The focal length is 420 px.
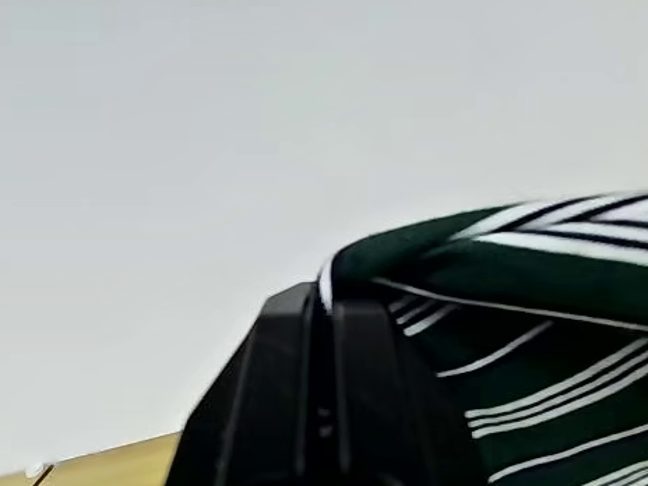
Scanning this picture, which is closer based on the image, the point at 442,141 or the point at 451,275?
the point at 451,275

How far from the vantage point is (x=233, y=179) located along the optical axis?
0.511 meters

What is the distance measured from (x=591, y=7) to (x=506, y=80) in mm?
113

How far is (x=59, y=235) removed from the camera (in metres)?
0.507

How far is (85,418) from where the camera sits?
0.569 metres

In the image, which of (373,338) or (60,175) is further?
(60,175)

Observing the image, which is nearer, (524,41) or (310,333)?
(310,333)

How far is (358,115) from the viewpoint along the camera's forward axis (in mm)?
508

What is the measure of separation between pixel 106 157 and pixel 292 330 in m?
0.506

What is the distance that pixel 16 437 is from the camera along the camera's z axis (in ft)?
1.850

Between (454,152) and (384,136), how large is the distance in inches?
3.46

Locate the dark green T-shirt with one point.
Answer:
[559,365]

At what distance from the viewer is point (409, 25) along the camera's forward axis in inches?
19.38

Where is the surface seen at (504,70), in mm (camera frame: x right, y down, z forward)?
(202, -193, 514)

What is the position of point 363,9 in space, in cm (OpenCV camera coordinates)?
(4.1, -25.0, 48.2)

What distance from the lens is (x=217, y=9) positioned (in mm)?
472

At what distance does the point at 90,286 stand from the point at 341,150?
365mm

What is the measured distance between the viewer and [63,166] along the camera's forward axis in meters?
0.490
